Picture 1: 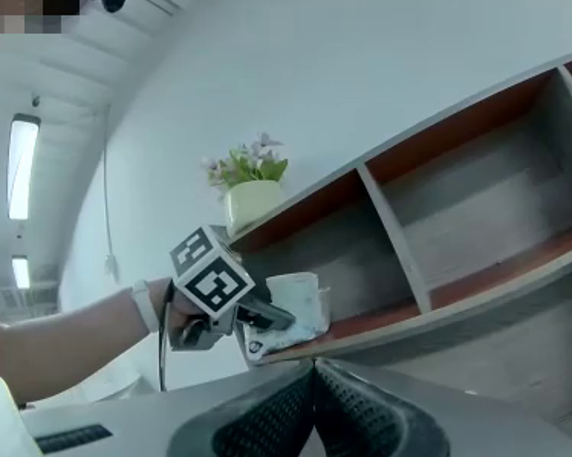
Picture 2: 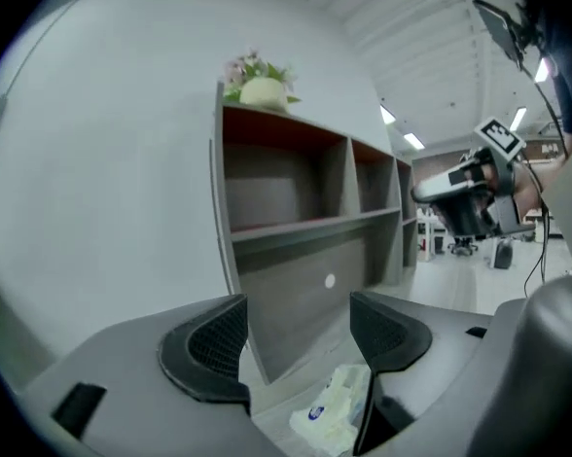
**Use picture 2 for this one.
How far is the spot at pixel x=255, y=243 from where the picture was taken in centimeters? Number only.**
35.8

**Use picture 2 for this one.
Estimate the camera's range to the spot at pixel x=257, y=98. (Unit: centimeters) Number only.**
20.9

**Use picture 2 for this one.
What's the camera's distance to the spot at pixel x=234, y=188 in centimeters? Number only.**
33.2

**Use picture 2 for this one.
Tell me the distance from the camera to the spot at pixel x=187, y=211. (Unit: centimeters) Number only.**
28.7

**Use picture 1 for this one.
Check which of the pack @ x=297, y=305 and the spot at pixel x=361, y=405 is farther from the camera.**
pack @ x=297, y=305

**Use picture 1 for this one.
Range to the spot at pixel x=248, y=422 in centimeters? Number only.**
6.0

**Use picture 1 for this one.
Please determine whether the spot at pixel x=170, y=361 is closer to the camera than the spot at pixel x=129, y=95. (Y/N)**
Y

